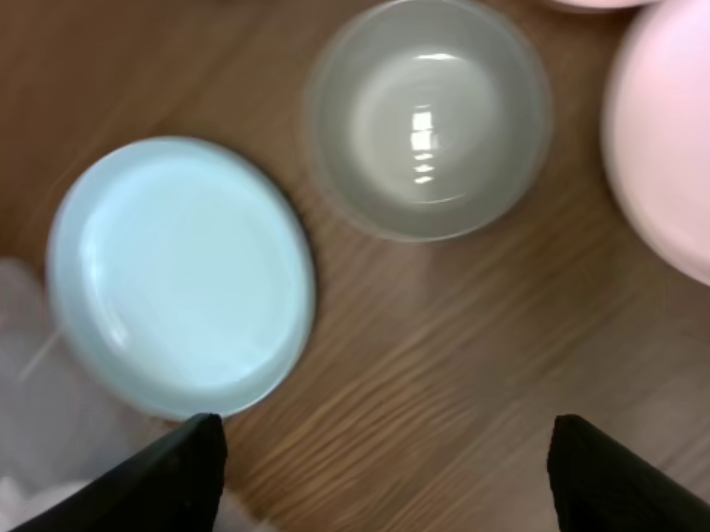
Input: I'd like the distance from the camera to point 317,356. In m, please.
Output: I'd estimate 0.327 metres.
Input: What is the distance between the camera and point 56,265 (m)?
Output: It's about 0.350 metres away.
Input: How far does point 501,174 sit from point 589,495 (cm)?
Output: 22.9 centimetres or so.
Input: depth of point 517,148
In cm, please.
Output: Roughly 27.6 centimetres.
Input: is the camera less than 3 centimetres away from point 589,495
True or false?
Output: False
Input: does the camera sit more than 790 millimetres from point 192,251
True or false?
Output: False
